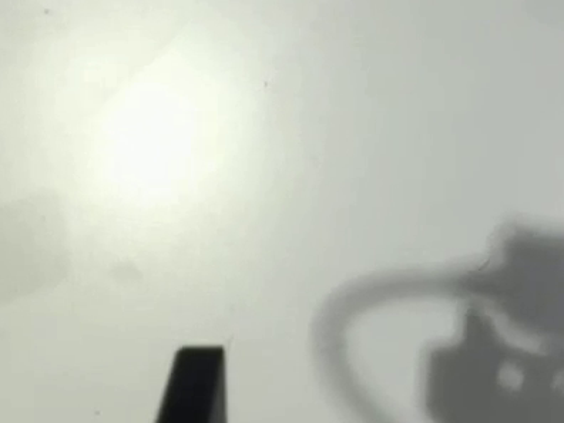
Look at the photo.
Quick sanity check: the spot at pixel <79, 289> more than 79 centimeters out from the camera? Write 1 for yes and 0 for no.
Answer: 0
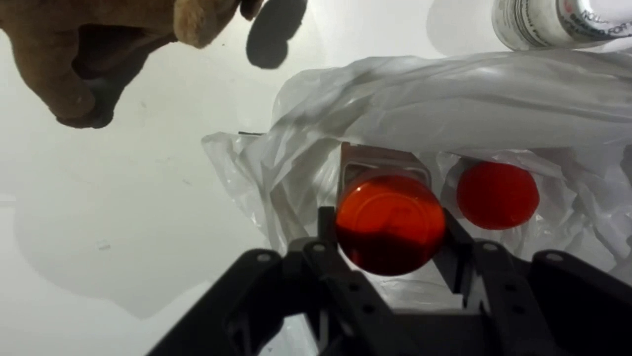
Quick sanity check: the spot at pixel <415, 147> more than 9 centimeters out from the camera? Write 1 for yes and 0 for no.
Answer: 1
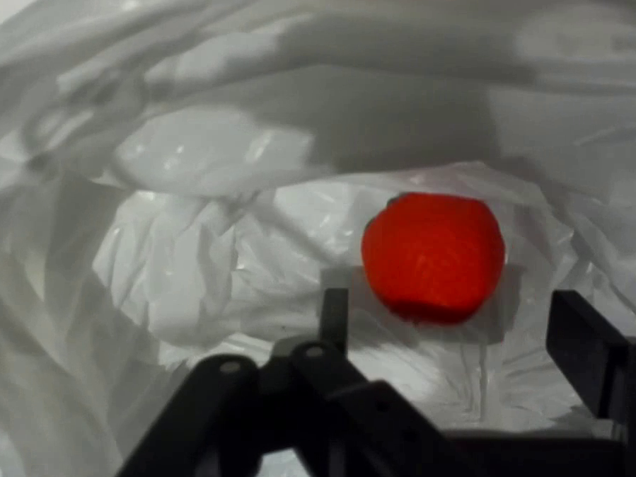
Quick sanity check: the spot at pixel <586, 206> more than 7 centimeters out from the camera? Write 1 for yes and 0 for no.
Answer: 1
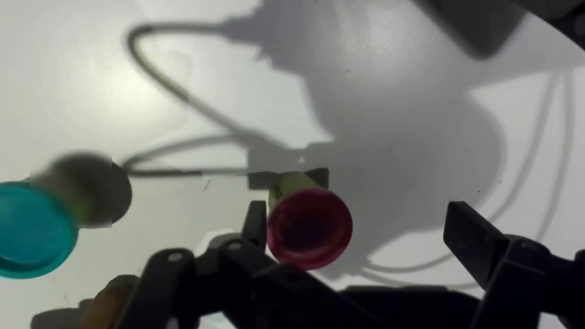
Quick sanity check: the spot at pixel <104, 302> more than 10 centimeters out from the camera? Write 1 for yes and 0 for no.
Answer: 1
